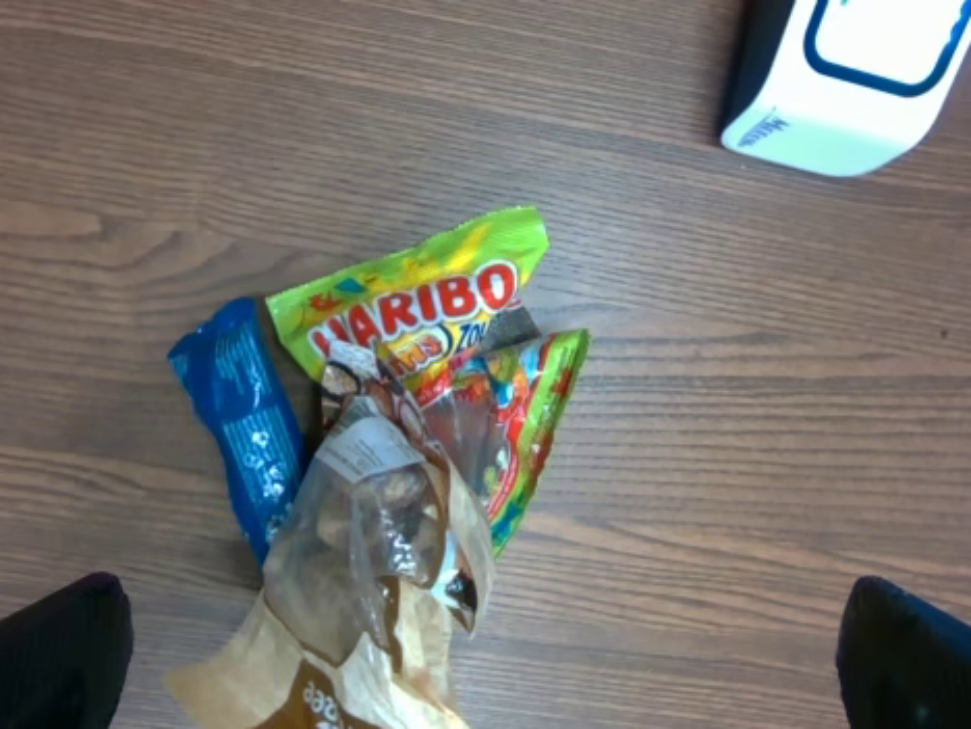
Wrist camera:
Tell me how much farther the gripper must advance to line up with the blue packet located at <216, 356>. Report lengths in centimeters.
20.4
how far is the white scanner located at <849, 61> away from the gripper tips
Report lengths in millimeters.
331
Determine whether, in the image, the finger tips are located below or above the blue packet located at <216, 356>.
below
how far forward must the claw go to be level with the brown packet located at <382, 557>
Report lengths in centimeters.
13.3
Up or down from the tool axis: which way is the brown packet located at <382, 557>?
down
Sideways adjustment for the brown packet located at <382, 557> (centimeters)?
left by 3.6
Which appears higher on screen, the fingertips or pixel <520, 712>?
the fingertips
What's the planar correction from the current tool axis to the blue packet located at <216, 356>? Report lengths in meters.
left by 0.116, down by 0.053
